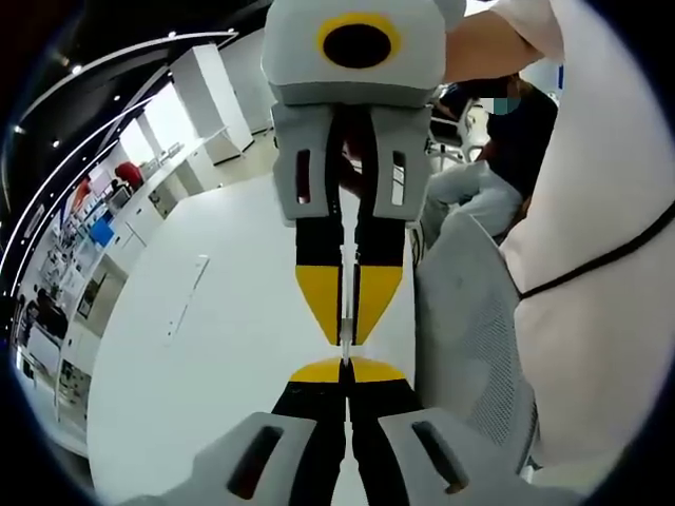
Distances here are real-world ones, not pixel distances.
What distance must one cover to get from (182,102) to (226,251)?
14.153 ft

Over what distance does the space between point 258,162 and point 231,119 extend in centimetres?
134.8

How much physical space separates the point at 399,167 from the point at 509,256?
8.71 inches

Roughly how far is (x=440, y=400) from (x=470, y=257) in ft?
0.709

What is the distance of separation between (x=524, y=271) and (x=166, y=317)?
0.784 m

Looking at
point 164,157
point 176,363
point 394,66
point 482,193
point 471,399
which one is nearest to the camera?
point 394,66

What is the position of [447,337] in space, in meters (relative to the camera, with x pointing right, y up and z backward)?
(0.157, -0.128, -0.291)

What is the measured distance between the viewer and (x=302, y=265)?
105 mm

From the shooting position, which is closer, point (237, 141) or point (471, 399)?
point (471, 399)

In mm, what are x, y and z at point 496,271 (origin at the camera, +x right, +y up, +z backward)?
(195, -24, -234)

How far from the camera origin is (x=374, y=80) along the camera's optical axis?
7.0 centimetres

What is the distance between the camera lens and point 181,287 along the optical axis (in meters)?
0.544

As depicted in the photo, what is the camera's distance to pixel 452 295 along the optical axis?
1.001 ft

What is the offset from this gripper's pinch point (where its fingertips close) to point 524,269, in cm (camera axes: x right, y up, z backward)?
(19.1, 3.3, -5.0)

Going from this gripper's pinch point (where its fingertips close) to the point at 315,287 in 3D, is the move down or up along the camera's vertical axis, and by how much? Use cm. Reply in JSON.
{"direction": "up", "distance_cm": 3.4}

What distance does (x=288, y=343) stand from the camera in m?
0.381

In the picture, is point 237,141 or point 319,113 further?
point 237,141

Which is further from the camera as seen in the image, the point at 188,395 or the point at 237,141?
the point at 237,141

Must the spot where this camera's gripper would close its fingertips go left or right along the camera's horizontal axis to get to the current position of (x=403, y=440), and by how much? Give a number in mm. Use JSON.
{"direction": "right", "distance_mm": 19}

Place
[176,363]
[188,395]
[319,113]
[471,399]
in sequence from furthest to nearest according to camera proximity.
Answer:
[176,363] > [188,395] > [471,399] > [319,113]

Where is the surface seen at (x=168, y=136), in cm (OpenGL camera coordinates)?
(-395.8, 263.0, -336.3)

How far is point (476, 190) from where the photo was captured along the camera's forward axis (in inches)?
33.15

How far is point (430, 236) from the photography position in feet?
3.358

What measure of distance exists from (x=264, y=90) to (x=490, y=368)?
4.942m

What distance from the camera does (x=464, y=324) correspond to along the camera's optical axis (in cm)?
26.6

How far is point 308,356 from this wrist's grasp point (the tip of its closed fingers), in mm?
274

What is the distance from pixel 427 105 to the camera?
0.296ft
